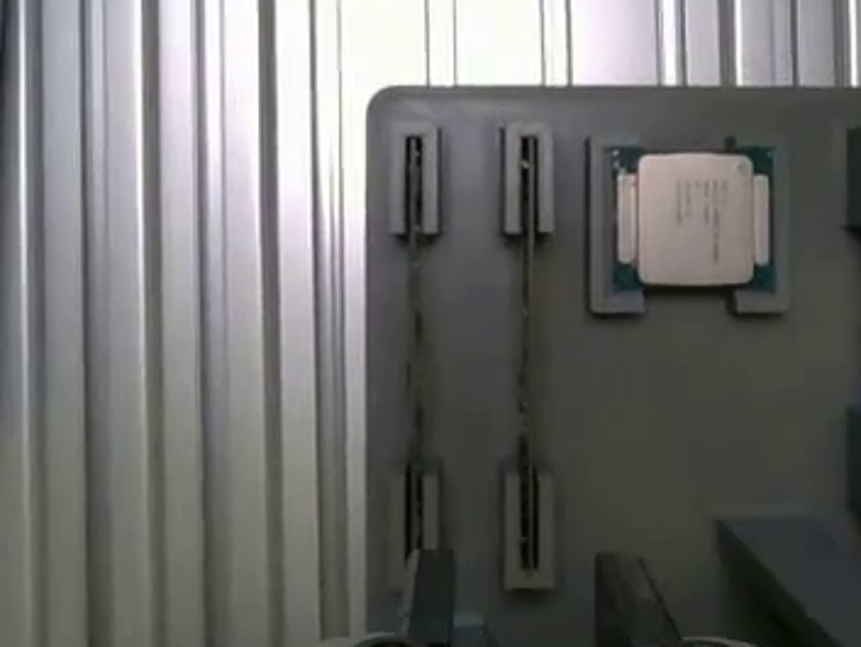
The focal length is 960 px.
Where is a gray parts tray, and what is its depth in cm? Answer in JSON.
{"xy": [693, 408], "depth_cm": 32.0}
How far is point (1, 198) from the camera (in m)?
0.326
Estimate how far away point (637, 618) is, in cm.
11.2
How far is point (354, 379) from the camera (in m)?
0.326
